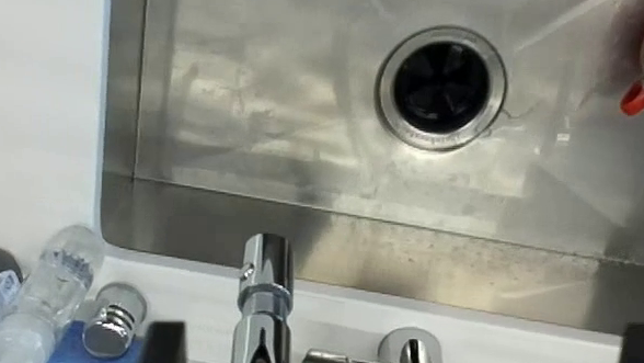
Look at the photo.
depth from camera for pixel column 629, row 84
Close to 78.7 centimeters.

So how far away from us is pixel column 473, row 336 in this picture?
68.9 centimeters from the camera.

If you stretched a string from pixel column 631, row 93 straight to pixel column 332, row 329, how long would it be?
I'd say 34.3 centimeters.

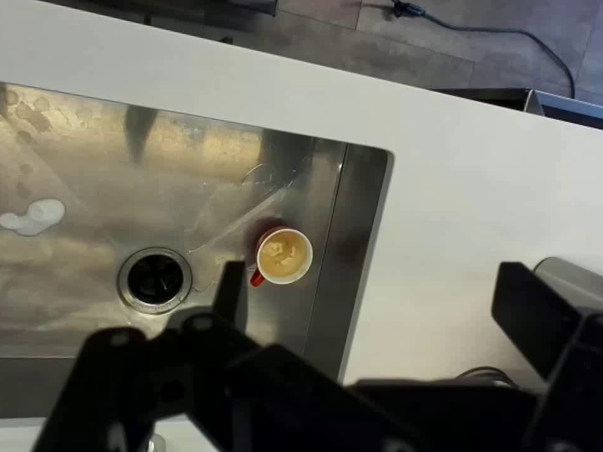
depth from camera for pixel column 238, row 48
Close to 55.2 centimeters.

So how far away from us is pixel column 496, row 380 in this picture?
85.3 centimeters from the camera.

If you stretched a string from pixel column 510, row 373 straight to pixel column 448, row 143, how long would it be?
I'd say 46.1 centimeters.

